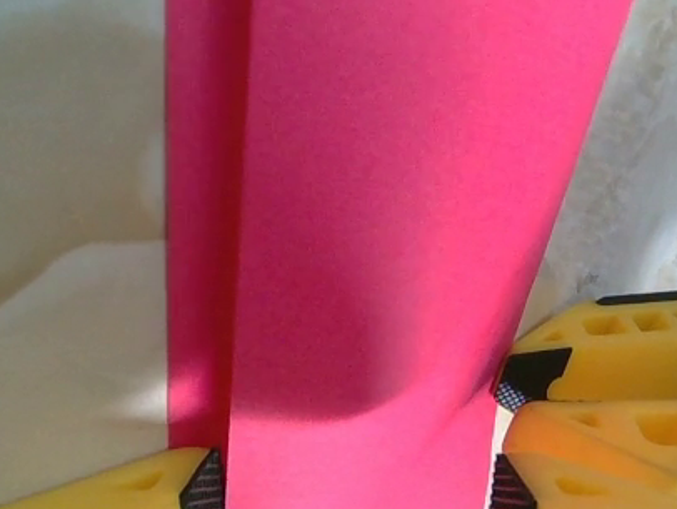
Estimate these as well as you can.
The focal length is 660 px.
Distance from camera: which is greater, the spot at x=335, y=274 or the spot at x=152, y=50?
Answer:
the spot at x=335, y=274
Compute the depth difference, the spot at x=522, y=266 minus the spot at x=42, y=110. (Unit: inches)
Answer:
about 3.4 inches
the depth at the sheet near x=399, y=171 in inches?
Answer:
about 3.9 inches
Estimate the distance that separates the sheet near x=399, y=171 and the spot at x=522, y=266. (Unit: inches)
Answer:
about 2.4 inches
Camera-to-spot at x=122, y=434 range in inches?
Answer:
about 3.3 inches
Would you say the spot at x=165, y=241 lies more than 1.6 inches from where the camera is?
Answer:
yes
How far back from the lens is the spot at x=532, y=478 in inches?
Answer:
about 3.2 inches
